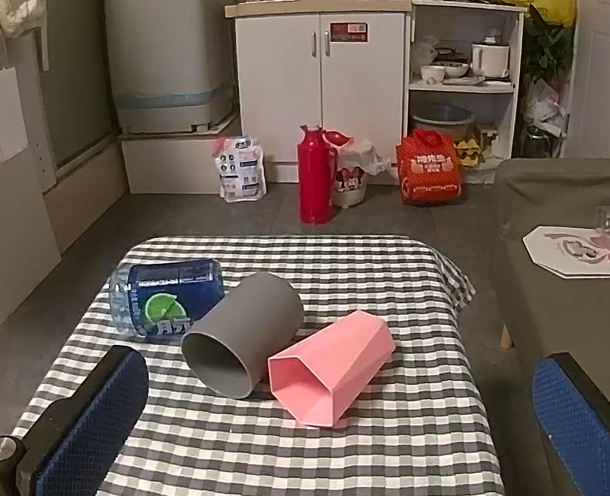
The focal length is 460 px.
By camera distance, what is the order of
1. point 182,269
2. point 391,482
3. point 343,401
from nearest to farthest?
point 391,482 < point 343,401 < point 182,269

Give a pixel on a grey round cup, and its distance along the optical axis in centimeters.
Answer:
(241, 332), 36.1 centimeters

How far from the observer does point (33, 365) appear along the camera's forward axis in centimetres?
109.1

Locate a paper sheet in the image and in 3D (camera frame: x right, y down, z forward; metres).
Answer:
(599, 251), at (0.638, 0.016, 0.863)

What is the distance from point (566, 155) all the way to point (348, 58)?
1144 millimetres

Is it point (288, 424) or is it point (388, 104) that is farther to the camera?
point (388, 104)

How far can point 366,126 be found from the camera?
6.120ft

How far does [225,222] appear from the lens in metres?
1.767

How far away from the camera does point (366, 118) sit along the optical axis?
1850mm

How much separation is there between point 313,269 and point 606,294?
23.77 inches

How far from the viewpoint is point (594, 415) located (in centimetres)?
7.4

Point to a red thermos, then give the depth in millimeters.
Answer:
(316, 176), 1622 millimeters

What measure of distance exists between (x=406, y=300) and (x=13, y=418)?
1.014m

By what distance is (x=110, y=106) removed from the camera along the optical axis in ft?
6.265

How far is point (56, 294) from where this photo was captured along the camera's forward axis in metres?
1.371

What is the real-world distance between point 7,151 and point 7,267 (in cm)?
36.9

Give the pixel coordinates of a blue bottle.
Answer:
(166, 297)

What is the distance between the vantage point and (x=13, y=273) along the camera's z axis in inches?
51.24

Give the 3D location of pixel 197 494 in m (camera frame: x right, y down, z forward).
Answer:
(-0.081, 0.178, 0.296)

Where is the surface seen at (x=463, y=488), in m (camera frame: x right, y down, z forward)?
(0.108, 0.173, 0.284)

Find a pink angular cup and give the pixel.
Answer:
(333, 367)
